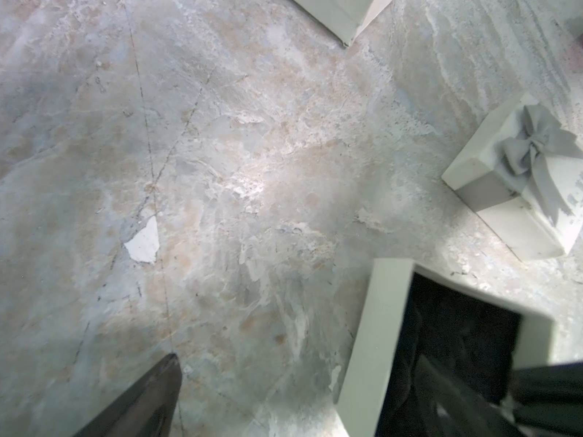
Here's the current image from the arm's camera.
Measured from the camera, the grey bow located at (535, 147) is 142 mm away.
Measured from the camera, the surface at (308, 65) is 163 mm away.
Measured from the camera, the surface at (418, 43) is 184 mm away.
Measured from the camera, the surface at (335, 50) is 169 mm away.
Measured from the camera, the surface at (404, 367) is 111 mm away.
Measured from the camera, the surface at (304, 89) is 158 mm away.
